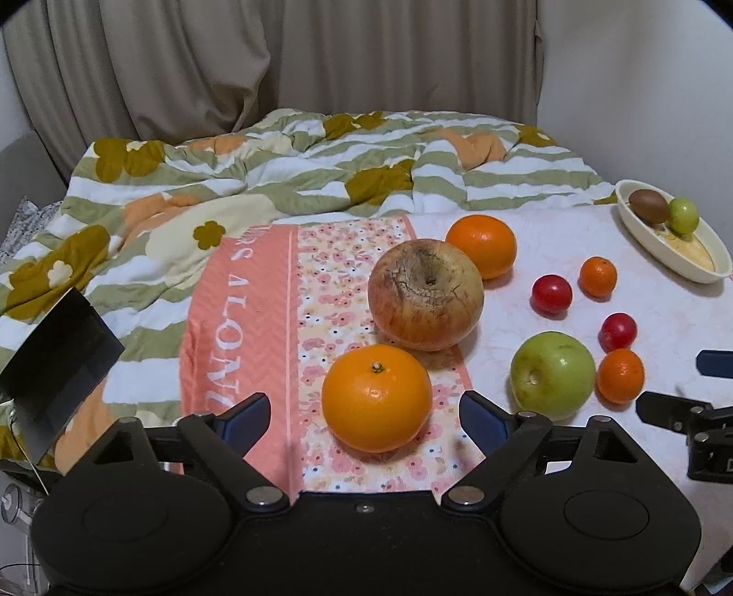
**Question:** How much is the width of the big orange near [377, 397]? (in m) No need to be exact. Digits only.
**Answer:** 0.06

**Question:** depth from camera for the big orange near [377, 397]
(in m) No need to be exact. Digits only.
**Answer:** 0.16

